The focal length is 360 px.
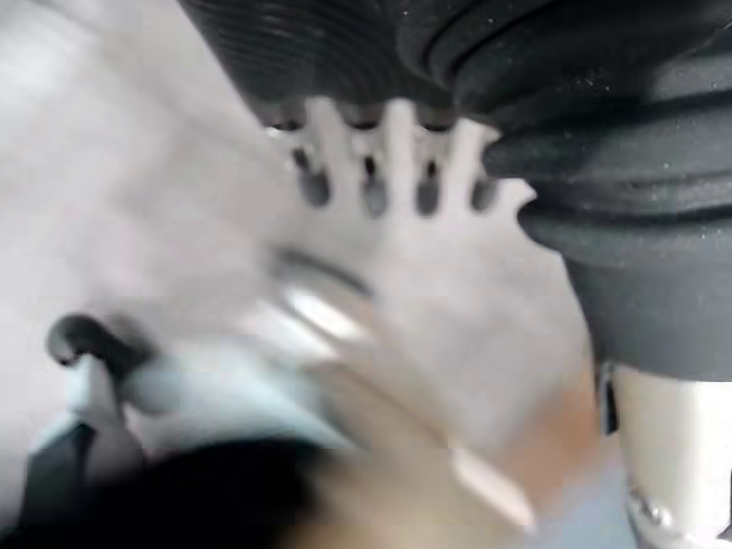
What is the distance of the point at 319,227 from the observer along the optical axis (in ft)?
1.793

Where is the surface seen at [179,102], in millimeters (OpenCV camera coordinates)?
(-251, -232, 516)

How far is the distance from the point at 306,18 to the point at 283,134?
0.202 feet

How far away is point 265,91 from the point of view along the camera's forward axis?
0.391 feet

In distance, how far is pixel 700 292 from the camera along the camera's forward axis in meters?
0.061

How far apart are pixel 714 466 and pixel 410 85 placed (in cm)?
12.6

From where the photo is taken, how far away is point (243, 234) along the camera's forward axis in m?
0.538

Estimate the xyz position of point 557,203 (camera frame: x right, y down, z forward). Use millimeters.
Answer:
(40, -15, 76)

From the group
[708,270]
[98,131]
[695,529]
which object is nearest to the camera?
[708,270]

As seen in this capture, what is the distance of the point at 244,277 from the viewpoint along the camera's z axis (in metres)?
0.545

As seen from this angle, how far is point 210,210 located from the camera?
53.1 centimetres

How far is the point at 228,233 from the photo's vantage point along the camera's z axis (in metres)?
0.536

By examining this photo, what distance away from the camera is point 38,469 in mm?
384

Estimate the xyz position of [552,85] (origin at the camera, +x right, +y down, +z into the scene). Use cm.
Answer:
(3.2, -3.2, 6.2)

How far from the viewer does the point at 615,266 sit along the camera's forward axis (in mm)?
68

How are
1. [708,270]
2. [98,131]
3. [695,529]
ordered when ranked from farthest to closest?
[98,131]
[695,529]
[708,270]

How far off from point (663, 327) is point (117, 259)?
2.022 feet

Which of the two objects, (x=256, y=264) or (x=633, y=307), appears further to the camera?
(x=256, y=264)

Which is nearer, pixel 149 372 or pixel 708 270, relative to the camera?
pixel 708 270

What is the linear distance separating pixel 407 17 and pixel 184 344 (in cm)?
57.4

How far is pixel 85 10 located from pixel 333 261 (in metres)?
0.456

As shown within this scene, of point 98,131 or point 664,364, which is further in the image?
point 98,131

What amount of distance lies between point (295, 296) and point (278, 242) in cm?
8.4
